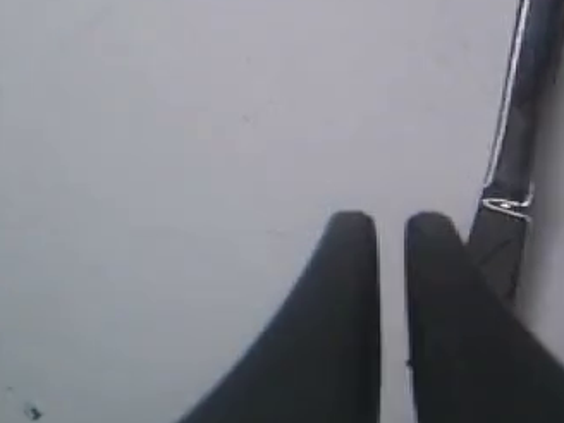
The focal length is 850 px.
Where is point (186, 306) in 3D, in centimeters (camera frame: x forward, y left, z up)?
(22.7, 2.4, -2.4)

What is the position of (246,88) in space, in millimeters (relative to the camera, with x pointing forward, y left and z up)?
(203, 9, 29)

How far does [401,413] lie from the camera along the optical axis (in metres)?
0.217

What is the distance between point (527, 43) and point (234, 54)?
0.069 metres

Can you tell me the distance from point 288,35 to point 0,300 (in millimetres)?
113

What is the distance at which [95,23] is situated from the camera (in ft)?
0.692

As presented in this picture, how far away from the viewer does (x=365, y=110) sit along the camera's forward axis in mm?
194

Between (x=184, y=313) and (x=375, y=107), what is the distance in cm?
7.6

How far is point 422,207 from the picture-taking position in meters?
0.196

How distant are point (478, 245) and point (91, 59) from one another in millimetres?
105

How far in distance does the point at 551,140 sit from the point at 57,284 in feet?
0.445

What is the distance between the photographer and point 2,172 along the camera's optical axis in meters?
0.234

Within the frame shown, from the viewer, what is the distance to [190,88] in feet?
0.682

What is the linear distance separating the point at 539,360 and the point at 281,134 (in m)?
0.119

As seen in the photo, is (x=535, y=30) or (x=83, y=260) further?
(x=83, y=260)

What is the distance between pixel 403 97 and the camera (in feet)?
0.623

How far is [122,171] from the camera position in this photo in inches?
8.72

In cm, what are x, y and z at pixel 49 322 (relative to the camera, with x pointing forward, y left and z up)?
(24.4, 6.2, -2.9)

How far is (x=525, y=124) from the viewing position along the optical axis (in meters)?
0.182
